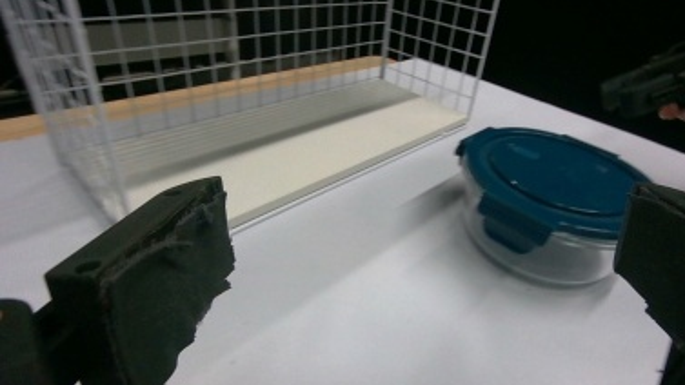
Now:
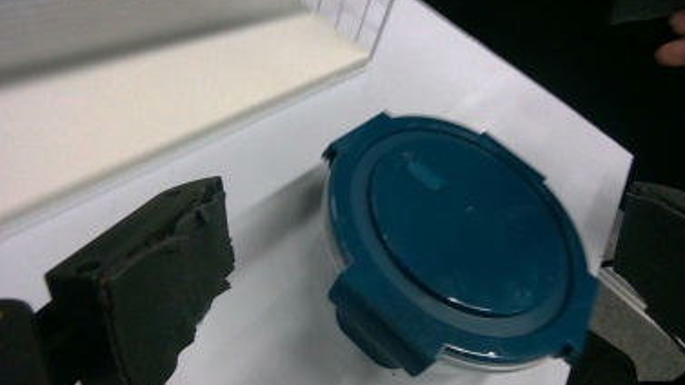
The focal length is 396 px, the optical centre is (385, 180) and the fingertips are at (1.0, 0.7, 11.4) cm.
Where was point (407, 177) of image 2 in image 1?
[514, 153]
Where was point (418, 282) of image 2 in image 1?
[534, 197]
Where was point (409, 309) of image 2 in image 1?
[531, 206]
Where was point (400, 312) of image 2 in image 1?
[525, 207]
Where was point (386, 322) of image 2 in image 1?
[517, 211]
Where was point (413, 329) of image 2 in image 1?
[534, 212]
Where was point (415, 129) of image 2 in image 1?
[512, 134]
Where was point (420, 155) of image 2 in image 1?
[520, 144]
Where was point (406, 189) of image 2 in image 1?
[514, 159]
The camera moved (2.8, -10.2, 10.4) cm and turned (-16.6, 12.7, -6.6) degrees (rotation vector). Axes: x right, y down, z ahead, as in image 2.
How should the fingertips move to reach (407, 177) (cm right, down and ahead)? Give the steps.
In image 1: (514, 153)
Lens distortion: small
Corrected for the turn = (514, 153) rotated by (16.6, -12.7, 6.6) degrees = (435, 47)
Shift in y = 47 − 177 = -130 px
Pixels from centre = 47 − 180 = -133 px
Depth = (focal length × move down − pixels from centre × move ahead) ÷ shift = (396 × (-10.2) − (-133) × 10.4) ÷ (-130) = (-4039.2 − (-1383.2)) ÷ (-130) = -2656 ÷ (-130) = 20.4 cm
Right of the camera = (x − centre x) × depth ÷ focal length = (407 − 385) × 20.4 ÷ 396 = 1.1 cm
Down from the camera = (y − centre y) × depth ÷ focal length = (177 − 180) × 20.4 ÷ 396 = -0.2 cm
From the fingertips = (right, down, depth) − fingertips = (1.1, -0.2, 20.4) − (1.0, 0.7, 11.4) = (0.1, -0.9, 9.0) cm
If I closed now, would that point be between the fingertips? no
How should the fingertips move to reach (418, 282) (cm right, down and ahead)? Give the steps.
In image 1: (534, 197)
Lens distortion: small
Corrected for the turn = (534, 197) rotated by (16.6, -12.7, 6.6) degrees = (446, 94)
Shift in y = 94 − 282 = -188 px
Pixels from centre = 94 − 180 = -86 px
Depth = (focal length × move down − pixels from centre × move ahead) ÷ shift = (396 × (-10.2) − (-86) × 10.4) ÷ (-188) = (-4039.2 − (-894.4)) ÷ (-188) = -3144.8 ÷ (-188) = 16.7 cm
Right of the camera = (x − centre x) × depth ÷ focal length = (418 − 385) × 16.7 ÷ 396 = 1.4 cm
Down from the camera = (y − centre y) × depth ÷ focal length = (282 − 180) × 16.7 ÷ 396 = 4.3 cm
From the fingertips = (right, down, depth) − fingertips = (1.4, 4.3, 16.7) − (1.0, 0.7, 11.4) = (0.4, 3.6, 5.3) cm
If I closed now, would that point be between the fingertips? no
